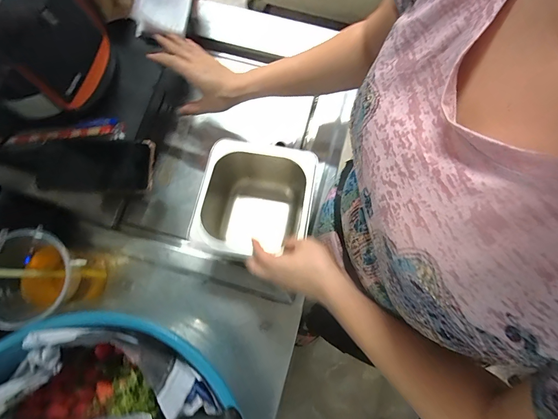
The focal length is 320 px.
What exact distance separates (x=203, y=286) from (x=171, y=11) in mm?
446

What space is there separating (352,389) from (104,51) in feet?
4.372

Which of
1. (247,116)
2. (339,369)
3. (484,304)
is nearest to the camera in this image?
(484,304)

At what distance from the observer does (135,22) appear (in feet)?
1.671

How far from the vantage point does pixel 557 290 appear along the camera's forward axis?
0.481 ft

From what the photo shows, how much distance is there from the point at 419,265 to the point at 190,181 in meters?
0.442

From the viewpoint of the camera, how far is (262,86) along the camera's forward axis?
468 millimetres

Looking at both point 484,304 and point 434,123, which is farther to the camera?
point 434,123

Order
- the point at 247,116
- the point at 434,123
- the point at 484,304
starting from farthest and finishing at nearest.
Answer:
the point at 247,116 → the point at 434,123 → the point at 484,304

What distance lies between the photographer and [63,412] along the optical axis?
42.8 cm

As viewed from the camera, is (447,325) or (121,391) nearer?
(447,325)

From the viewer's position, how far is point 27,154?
0.464 meters

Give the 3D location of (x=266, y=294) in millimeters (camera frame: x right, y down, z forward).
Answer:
(-20, 137, 512)

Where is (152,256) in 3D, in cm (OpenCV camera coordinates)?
(-20.9, 7.7, 52.2)

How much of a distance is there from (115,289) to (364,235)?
0.400 meters

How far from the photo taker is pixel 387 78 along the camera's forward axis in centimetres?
25.5

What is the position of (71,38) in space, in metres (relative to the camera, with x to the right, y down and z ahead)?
(-0.271, -0.223, 0.414)

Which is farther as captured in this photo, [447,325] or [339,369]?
[339,369]

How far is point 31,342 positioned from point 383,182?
41.5 centimetres

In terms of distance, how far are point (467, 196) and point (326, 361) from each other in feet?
4.012

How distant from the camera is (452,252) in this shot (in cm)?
19.1

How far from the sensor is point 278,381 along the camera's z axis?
0.487 m

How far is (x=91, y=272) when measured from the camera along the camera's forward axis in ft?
1.616
